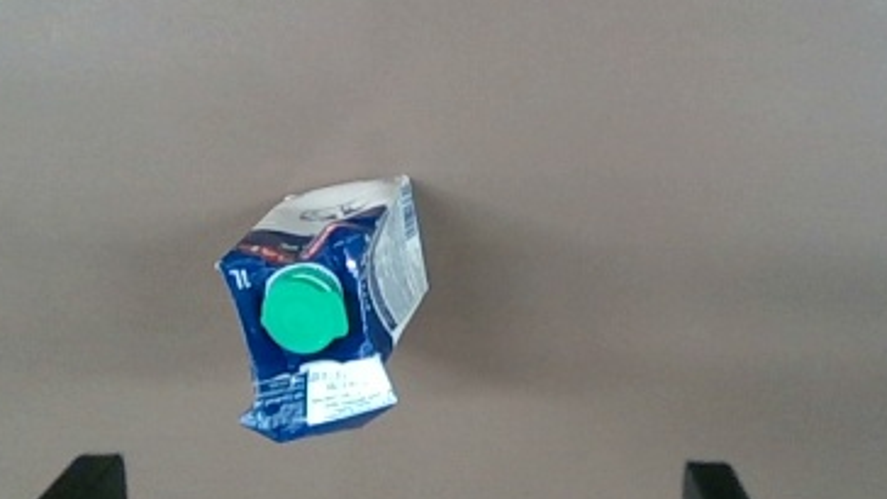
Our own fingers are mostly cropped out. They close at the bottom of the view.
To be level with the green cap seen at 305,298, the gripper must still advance 18.5 cm.
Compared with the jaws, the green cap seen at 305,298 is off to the left.
